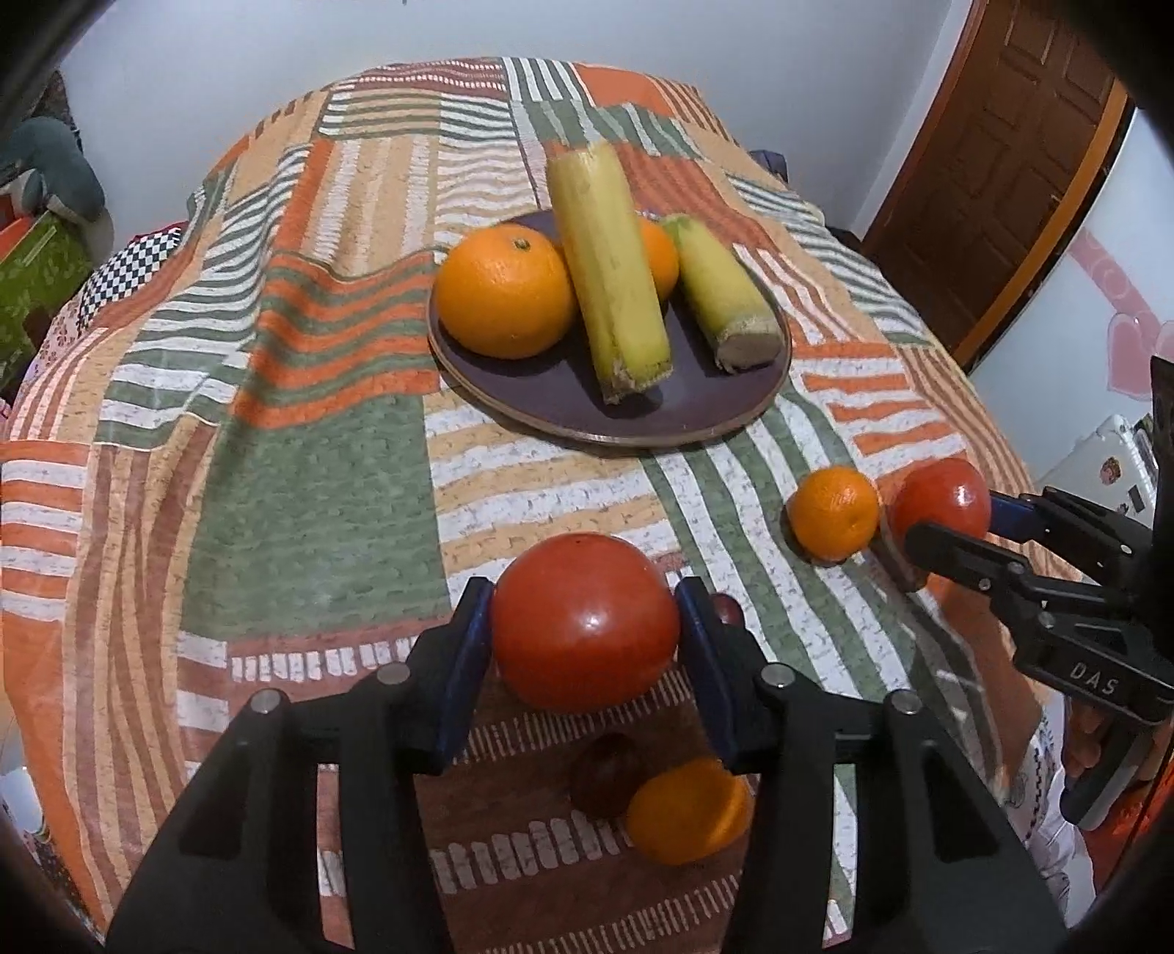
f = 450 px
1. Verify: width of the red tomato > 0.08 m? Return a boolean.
False
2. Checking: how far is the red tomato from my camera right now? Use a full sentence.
As far as I can tell, the red tomato is 0.094 m from the camera.
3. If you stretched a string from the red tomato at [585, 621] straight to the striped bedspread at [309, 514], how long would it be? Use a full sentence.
The direct distance between the red tomato and the striped bedspread works out to 0.124 m.
